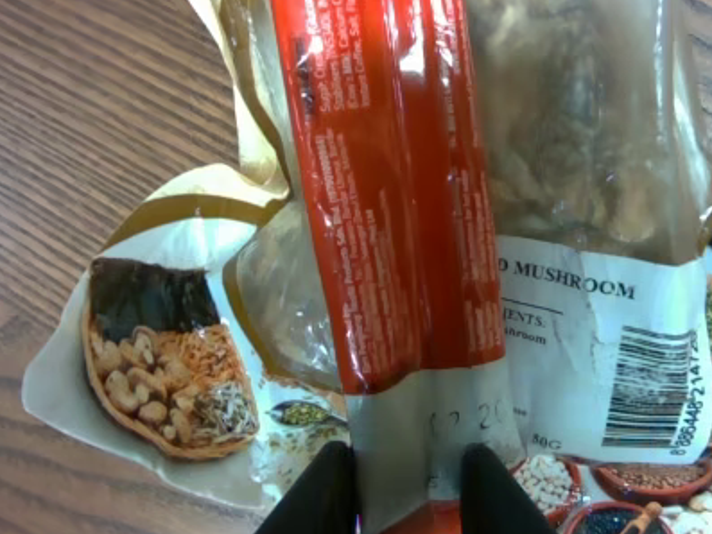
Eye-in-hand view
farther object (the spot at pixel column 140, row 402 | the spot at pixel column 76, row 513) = the spot at pixel column 76, row 513
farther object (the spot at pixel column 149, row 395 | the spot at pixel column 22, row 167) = the spot at pixel column 22, row 167
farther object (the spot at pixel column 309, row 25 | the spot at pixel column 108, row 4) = the spot at pixel column 108, row 4
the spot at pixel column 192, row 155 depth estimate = 143 millimeters
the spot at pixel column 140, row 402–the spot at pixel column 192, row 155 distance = 60 millimeters
